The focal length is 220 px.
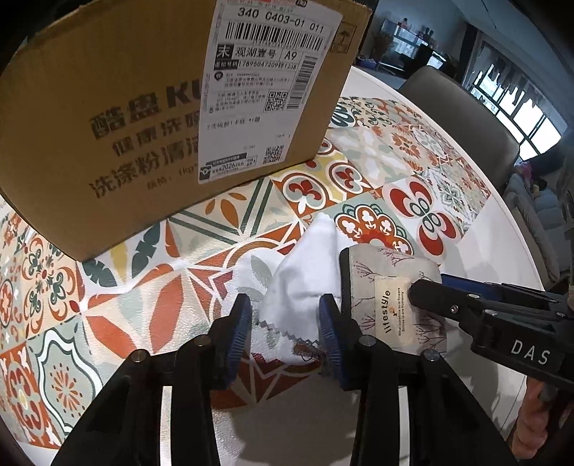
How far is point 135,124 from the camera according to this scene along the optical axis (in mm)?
74

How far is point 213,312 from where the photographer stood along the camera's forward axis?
0.124 meters

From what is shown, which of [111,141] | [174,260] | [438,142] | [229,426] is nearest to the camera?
[111,141]

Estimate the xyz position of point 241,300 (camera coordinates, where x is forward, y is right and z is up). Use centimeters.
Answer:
(11.2, -2.2, -3.0)

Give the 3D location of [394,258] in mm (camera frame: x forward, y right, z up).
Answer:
(141, 78, -10)

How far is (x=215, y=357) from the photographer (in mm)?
73

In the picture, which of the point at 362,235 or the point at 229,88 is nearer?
the point at 229,88

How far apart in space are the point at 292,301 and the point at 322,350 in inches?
1.42

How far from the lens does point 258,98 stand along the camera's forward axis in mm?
105

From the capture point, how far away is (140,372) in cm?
5.7

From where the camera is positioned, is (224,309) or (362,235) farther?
(362,235)

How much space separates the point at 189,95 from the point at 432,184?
284mm

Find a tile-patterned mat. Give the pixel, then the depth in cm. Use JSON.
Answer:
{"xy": [144, 287], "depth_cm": 12.2}

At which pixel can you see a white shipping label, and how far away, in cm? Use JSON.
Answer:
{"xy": [254, 101], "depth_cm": 10.7}

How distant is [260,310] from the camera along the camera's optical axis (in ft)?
0.419

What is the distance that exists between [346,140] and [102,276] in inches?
10.86

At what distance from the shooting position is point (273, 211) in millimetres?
166

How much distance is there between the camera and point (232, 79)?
86mm

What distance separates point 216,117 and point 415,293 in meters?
0.159
